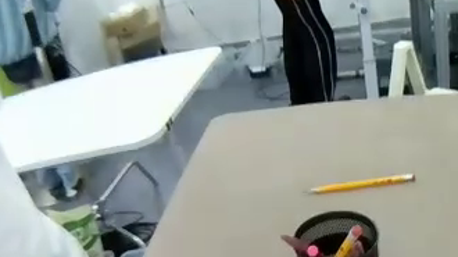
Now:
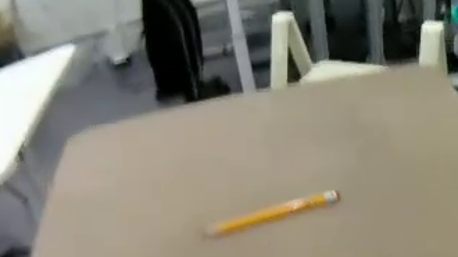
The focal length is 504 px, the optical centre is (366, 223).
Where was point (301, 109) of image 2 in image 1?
[401, 115]
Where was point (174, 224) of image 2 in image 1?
[287, 183]
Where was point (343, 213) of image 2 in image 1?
[417, 191]
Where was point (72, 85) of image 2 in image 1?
[210, 87]
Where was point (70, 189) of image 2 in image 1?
[209, 152]
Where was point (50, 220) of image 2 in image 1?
[191, 171]
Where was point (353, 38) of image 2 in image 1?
out of view
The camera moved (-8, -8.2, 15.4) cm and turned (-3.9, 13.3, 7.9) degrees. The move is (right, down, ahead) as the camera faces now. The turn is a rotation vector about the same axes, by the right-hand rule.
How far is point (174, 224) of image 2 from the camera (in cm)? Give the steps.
Match in image 1: (287, 183)
Lens distortion: too large to triangulate
Depth by eye ≈ 53.8 cm
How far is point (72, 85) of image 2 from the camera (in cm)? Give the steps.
Match in image 1: (210, 87)
Lens distortion: too large to triangulate
Depth by eye ≈ 306.9 cm
